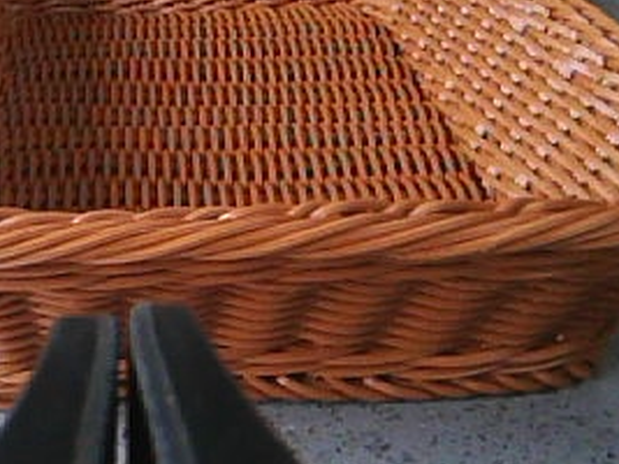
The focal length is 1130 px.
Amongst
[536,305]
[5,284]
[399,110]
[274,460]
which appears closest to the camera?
[274,460]

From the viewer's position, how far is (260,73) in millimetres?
477

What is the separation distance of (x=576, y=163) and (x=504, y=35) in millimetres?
81

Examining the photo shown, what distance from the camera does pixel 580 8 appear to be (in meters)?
0.389

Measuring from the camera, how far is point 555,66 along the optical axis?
381mm

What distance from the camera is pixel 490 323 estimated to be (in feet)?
0.960

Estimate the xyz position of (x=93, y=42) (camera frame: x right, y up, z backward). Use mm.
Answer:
(-95, 84, -495)

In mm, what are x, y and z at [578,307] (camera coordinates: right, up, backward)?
(64, -17, -293)

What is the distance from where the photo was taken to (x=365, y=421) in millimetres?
306

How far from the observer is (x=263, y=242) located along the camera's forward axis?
246mm

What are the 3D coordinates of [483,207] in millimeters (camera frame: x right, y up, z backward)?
(38, 6, -261)

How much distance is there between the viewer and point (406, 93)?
463mm

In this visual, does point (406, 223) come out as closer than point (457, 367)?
Yes

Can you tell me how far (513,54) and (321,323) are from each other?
16.7cm

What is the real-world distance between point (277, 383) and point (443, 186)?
126mm

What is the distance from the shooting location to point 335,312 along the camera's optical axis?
27.7 cm

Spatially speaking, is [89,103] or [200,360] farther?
[89,103]

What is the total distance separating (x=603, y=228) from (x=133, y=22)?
0.311m

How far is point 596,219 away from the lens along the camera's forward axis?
0.865 ft

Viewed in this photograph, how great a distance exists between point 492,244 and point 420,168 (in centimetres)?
15.6

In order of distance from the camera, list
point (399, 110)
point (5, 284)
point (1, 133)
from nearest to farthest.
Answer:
point (5, 284), point (1, 133), point (399, 110)

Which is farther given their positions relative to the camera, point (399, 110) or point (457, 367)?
point (399, 110)

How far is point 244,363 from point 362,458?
37 millimetres
